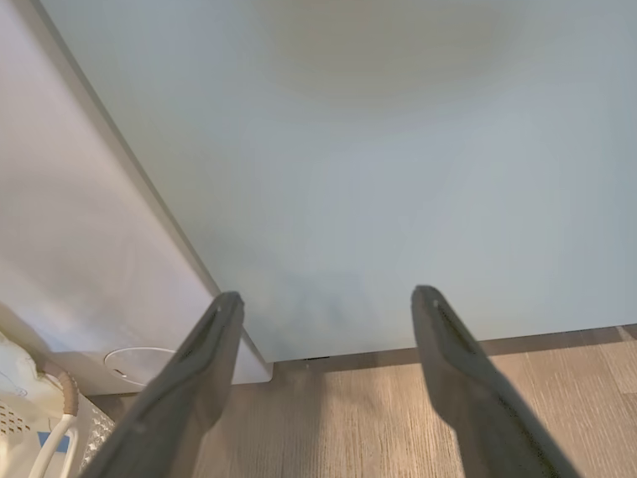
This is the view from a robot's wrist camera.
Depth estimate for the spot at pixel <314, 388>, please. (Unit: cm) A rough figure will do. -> 49 cm
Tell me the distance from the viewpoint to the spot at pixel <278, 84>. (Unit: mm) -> 202 mm
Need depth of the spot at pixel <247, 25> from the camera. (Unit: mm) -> 182 mm
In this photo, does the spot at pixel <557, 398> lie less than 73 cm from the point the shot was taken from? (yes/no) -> yes
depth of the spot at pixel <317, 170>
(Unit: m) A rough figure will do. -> 0.24 m
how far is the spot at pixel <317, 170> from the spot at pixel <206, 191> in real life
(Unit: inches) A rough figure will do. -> 3 in
